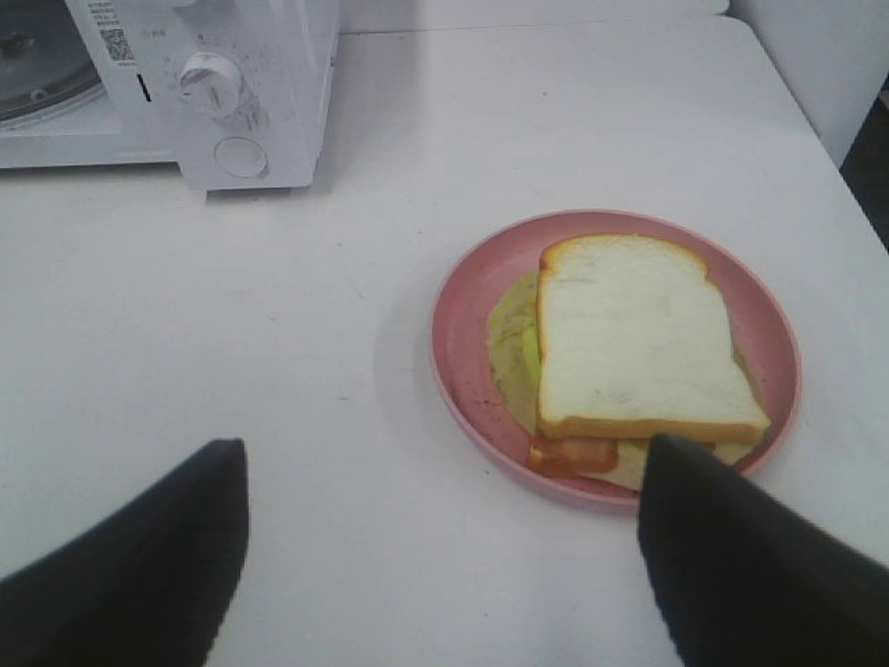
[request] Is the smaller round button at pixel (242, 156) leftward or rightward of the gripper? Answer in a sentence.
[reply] The side of the gripper that the smaller round button at pixel (242, 156) is on is the left.
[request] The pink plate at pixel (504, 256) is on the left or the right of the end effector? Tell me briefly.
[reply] Measured against the claw, the pink plate lies right.
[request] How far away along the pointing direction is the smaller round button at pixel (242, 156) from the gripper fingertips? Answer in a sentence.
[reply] Moving straight along its axis, the tool tip reaches the level of the smaller round button at pixel (242, 156) after 40.2 cm.
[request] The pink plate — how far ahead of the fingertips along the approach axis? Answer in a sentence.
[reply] Counting only the direction the gripper points, the pink plate is ahead of the jaw tips by 34.3 cm.
